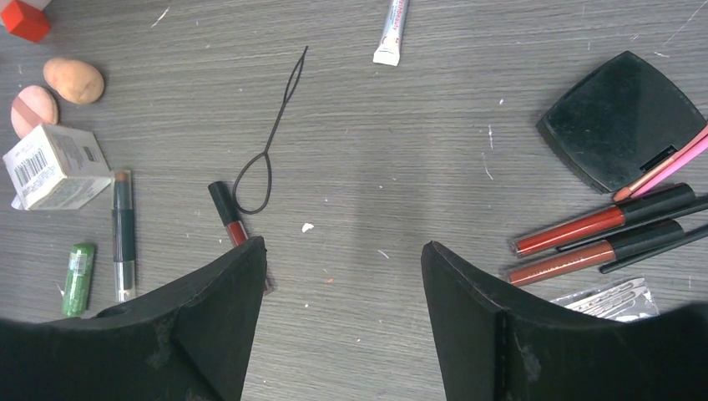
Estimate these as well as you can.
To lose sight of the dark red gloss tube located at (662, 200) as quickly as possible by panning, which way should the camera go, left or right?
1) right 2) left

2)

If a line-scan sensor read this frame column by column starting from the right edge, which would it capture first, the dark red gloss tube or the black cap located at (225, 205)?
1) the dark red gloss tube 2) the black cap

1)

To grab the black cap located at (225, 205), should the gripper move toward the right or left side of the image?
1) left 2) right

1)

